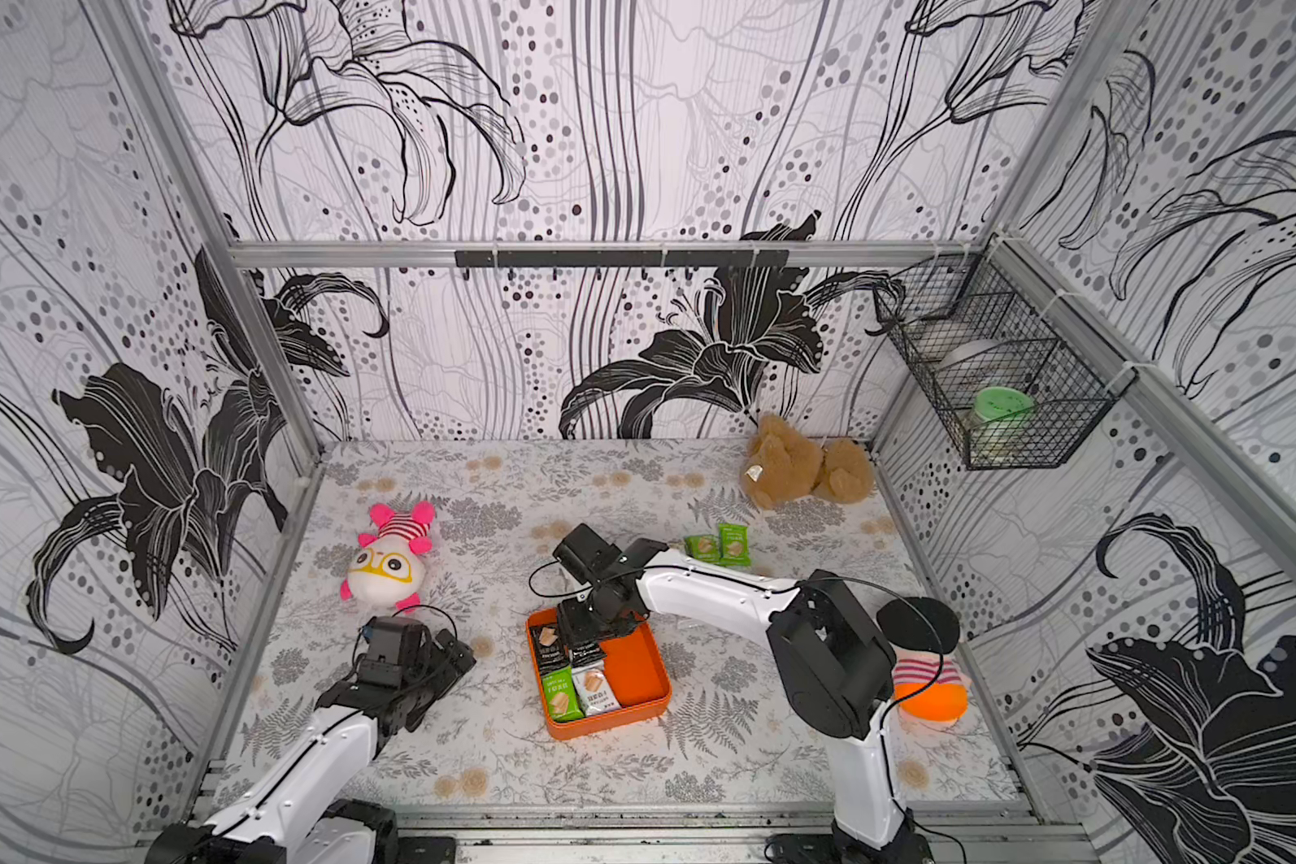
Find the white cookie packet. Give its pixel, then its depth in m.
(597, 696), 0.871 m
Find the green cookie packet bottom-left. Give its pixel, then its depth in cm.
(563, 696), 87.0 cm
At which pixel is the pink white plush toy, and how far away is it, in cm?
(387, 566), 96.0 cm
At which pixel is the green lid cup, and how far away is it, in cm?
(998, 418), 73.0 cm
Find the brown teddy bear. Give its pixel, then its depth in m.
(784, 467), 1.069 m
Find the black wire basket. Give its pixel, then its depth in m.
(1015, 384), 0.831 m
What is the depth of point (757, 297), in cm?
102.8
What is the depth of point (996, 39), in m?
0.749
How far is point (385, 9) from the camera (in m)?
0.718
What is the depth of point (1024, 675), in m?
0.882
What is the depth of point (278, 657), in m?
0.948
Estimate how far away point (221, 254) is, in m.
0.919
